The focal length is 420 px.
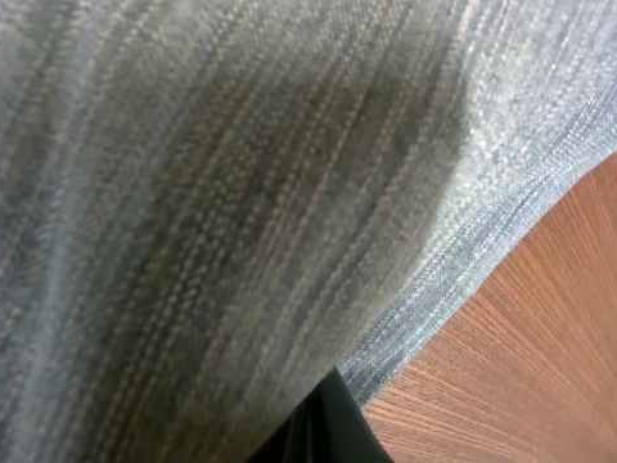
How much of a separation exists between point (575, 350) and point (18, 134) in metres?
0.256

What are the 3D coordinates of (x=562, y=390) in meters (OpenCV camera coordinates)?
(0.139, 0.087, 0.224)

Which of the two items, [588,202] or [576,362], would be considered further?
[576,362]

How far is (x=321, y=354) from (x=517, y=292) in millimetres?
105

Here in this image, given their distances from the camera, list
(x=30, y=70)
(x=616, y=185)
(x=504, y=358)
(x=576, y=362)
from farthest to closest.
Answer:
(x=576, y=362), (x=616, y=185), (x=504, y=358), (x=30, y=70)

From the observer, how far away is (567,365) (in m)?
0.220

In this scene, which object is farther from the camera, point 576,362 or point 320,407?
point 576,362

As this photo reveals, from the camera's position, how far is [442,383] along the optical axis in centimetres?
15.1

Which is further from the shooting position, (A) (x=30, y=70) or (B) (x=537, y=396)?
(B) (x=537, y=396)

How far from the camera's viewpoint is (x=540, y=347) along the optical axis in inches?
7.56

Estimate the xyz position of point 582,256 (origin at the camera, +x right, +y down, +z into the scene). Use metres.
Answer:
(0.129, 0.012, 0.194)

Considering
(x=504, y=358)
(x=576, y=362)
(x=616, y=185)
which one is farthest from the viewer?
(x=576, y=362)

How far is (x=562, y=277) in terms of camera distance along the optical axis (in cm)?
18.7

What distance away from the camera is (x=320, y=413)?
0.069m

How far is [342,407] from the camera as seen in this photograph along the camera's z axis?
7.0 centimetres

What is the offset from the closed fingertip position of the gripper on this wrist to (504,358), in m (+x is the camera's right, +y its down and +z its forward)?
(0.083, 0.019, 0.079)

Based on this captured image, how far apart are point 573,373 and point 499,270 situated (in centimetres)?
12.5

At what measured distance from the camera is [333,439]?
0.198ft

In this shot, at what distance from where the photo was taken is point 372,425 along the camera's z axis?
13.2 cm

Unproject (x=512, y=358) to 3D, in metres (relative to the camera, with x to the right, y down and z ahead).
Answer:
(0.088, 0.055, 0.178)

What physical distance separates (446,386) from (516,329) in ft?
0.147

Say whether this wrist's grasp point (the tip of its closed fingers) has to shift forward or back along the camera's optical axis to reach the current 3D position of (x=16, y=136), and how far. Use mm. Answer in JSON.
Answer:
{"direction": "back", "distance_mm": 35}

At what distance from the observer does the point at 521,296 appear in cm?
16.9

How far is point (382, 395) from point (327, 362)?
0.042 m

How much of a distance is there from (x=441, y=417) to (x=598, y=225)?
0.121 metres

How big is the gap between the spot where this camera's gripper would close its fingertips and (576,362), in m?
0.201

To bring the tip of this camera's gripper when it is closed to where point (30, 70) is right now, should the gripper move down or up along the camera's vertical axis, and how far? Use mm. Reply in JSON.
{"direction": "up", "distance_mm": 57}
